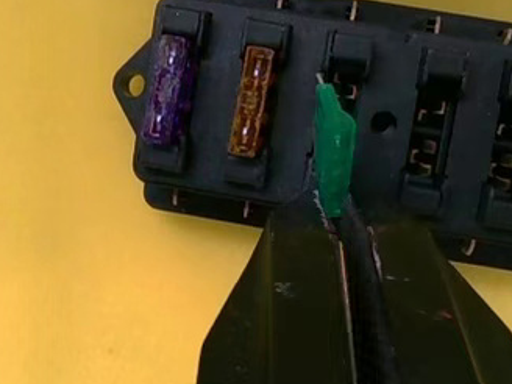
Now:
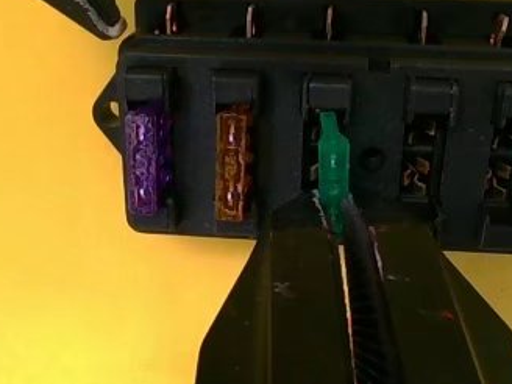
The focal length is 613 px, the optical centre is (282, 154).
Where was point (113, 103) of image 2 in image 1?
moved
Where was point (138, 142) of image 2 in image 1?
moved
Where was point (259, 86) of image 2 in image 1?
moved
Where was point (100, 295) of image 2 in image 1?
out of view
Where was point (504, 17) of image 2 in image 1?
moved
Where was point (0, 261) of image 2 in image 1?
out of view
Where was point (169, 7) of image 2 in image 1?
moved
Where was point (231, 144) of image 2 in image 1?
moved
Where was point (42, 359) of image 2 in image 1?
out of view
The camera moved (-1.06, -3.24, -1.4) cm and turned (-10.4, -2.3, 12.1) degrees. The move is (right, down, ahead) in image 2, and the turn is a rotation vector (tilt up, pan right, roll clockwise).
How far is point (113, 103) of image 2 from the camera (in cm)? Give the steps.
In image 1: it moved, so can't triangulate
Depth by eye ≈ 12.5 cm
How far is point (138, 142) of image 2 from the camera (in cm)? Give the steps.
In image 1: it moved, so can't triangulate
Depth by eye ≈ 10.7 cm
